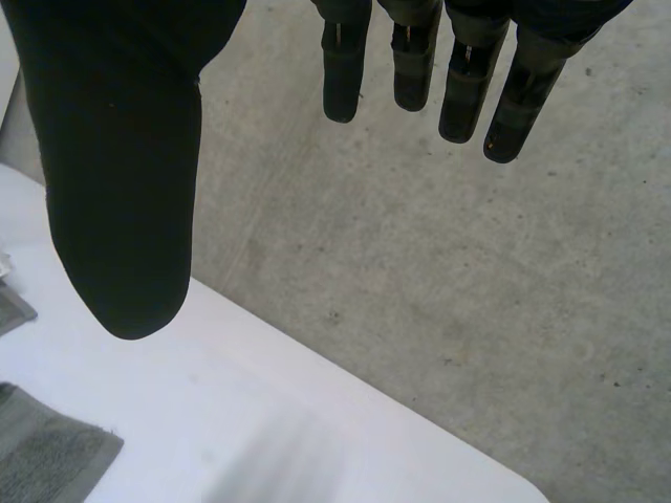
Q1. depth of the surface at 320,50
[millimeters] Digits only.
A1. 682

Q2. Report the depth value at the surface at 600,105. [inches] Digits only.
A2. 23

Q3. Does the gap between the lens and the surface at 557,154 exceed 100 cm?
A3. No.

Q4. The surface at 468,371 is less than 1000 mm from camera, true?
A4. Yes.

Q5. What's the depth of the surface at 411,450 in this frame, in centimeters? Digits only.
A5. 61

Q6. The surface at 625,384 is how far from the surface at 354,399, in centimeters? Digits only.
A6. 41

